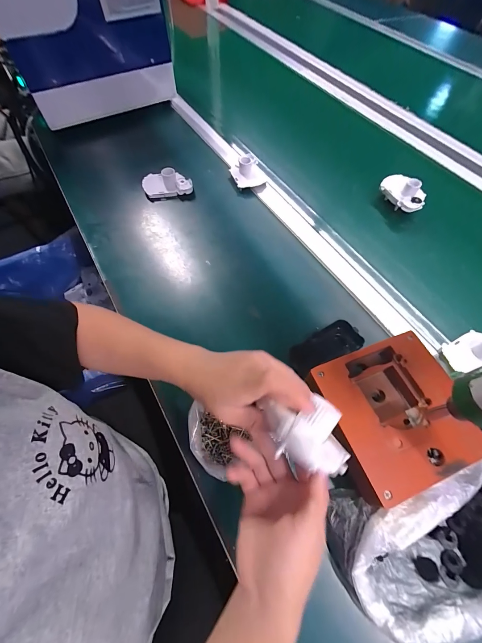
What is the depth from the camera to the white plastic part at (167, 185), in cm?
58.9
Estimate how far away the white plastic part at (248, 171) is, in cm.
60.4
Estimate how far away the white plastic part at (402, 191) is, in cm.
55.0
